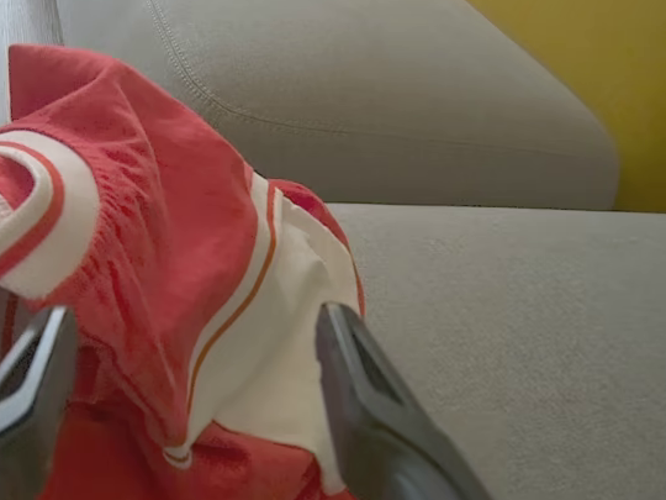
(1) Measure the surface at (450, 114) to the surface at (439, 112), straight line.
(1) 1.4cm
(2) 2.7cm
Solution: 1
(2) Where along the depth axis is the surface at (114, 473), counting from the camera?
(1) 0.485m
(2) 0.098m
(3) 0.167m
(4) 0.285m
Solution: 3
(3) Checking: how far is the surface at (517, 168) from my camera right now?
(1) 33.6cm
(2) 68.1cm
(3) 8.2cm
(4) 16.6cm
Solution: 2
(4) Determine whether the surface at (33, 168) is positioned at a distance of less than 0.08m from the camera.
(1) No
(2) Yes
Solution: 1
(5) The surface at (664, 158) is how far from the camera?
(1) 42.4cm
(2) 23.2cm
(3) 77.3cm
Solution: 3
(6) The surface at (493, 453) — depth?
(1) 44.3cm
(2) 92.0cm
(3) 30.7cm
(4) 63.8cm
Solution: 3
